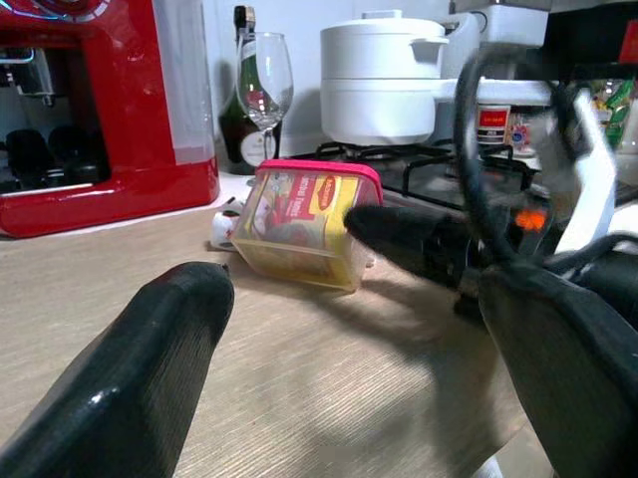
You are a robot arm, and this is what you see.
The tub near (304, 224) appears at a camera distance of 255 mm.
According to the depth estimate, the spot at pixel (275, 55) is 575 mm from the camera.
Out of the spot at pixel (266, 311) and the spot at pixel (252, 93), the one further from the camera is the spot at pixel (252, 93).
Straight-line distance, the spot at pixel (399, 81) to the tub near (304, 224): 398 mm.
